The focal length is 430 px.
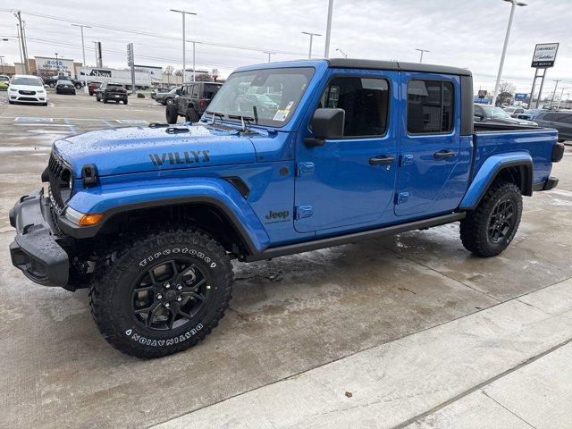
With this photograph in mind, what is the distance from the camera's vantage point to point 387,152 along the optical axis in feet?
11.5

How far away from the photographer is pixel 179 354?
2.83 metres

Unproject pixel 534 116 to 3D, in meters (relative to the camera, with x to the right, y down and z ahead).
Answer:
(11.81, -4.64, 20.52)

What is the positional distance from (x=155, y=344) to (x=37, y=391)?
2.19ft

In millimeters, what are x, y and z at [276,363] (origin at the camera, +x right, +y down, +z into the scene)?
(-60, 952, 2768)

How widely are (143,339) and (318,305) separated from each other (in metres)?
1.47

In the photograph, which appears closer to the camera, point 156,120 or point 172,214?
point 172,214

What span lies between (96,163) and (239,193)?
34.8 inches

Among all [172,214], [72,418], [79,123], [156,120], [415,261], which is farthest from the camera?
[156,120]

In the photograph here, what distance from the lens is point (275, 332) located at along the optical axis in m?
3.15

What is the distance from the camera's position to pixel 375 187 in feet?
11.5

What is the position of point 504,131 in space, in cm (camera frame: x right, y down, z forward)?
(229, -87, 453)

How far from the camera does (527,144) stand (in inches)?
184

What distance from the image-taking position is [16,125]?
14.6 meters

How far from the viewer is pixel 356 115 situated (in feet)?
10.9

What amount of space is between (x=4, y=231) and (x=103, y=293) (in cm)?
314

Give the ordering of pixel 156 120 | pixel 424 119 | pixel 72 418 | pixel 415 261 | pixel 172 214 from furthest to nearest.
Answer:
pixel 156 120 → pixel 415 261 → pixel 424 119 → pixel 172 214 → pixel 72 418

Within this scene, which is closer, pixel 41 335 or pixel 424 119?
pixel 41 335

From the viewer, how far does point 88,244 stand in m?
2.80

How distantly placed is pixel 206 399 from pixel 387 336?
4.57 feet

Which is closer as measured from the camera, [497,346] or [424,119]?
[497,346]

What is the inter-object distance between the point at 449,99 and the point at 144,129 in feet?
8.76

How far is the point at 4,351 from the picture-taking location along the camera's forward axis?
2.77 meters
